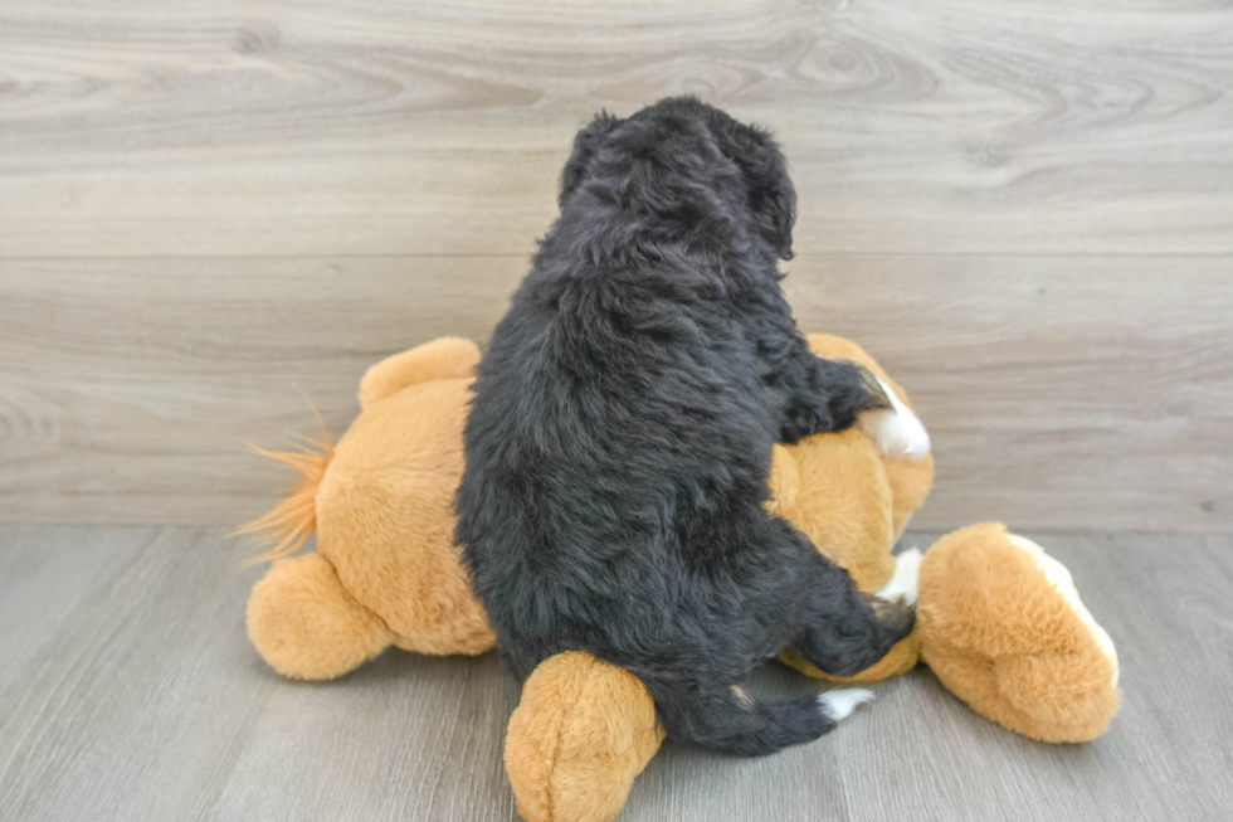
(1) distance from the spot at pixel (720, 680) to the black puppy at (667, 436)? Round it.
Solution: 4 in.
(2) Which sits in front relative to the camera, the spot at pixel (370, 160) or the black puppy?
Solution: The black puppy.
(3) What's the z-distance of the spot at pixel (302, 307) from the camera? Round it.
Solution: 24 in.
(4) How far is the spot at pixel (720, 680) from where the picture was taken? Round it.
Solution: 17 in.
(5) At what distance from the camera does the spot at pixel (279, 628) appear? Round it.
Solution: 21 in.
(6) Estimate how far the spot at pixel (370, 160) lies from the spot at pixel (302, 307) in the physical scene. Round it.
Solution: 4 in.
